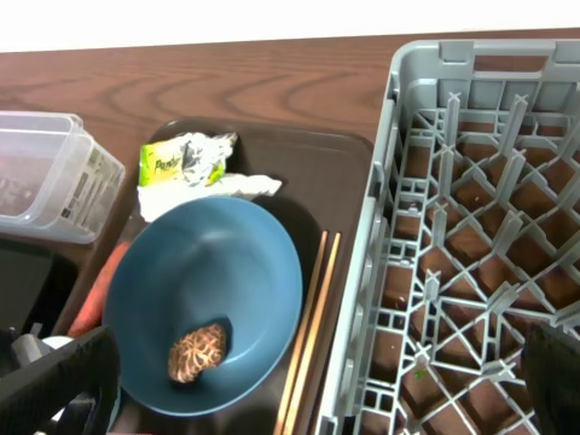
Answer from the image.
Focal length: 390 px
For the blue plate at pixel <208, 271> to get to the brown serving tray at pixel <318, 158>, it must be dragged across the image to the right.
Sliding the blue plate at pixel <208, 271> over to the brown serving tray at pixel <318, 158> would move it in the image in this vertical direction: up.
